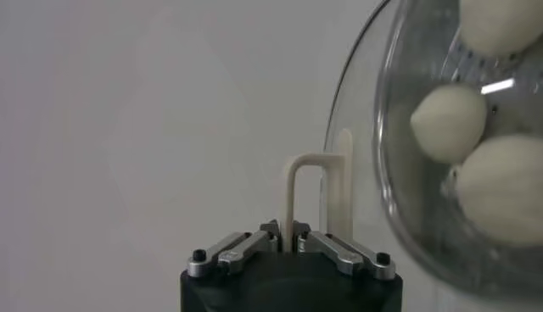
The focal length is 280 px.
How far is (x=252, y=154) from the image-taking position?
0.525 metres

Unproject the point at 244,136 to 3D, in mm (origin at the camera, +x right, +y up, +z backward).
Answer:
(-53, 40, -529)

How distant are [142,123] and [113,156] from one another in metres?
0.077

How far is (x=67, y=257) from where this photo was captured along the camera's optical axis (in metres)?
0.470

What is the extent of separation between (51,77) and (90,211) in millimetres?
247

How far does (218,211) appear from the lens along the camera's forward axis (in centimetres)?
50.4

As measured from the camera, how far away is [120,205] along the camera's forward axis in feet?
1.603

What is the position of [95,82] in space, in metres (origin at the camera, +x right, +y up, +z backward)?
(-0.320, 0.134, -0.499)

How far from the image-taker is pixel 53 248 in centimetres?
47.0

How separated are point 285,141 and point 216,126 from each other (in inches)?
5.22

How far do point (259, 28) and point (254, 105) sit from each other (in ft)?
0.478

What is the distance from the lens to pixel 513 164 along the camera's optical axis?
0.633 ft

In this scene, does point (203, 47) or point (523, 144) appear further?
point (203, 47)

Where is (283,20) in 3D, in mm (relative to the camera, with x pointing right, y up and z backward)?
(21, 258, -527)

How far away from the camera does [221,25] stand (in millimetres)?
526

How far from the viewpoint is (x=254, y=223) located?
1.664ft

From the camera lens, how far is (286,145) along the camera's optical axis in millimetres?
532

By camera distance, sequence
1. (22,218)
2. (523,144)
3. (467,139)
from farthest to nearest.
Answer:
(22,218) → (467,139) → (523,144)

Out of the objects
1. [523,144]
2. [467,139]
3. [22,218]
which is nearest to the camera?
[523,144]

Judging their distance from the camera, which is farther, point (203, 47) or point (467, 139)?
point (203, 47)

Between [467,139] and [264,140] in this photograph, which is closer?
[467,139]

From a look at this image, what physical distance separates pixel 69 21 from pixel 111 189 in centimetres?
31.1

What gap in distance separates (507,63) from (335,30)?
33.4cm
